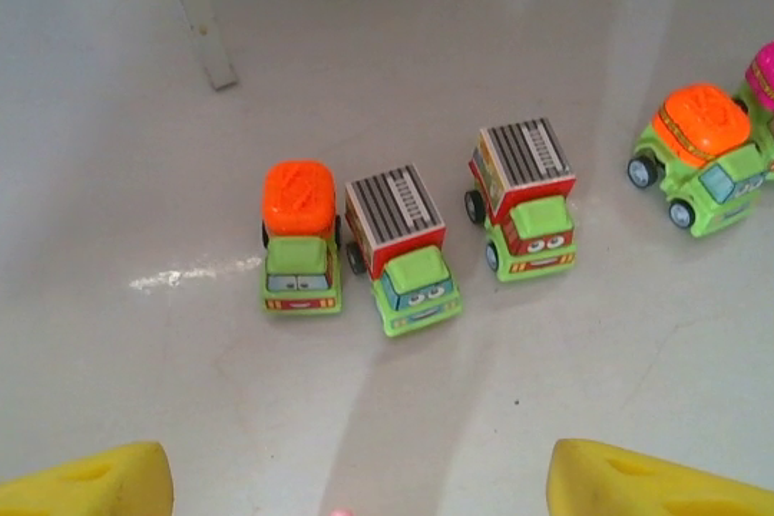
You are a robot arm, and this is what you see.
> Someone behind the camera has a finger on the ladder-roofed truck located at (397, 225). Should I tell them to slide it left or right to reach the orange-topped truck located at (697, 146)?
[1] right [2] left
[1]
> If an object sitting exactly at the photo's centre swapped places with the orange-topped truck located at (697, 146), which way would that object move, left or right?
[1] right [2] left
[1]
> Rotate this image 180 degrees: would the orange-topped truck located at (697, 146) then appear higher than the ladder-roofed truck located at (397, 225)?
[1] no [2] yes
[1]
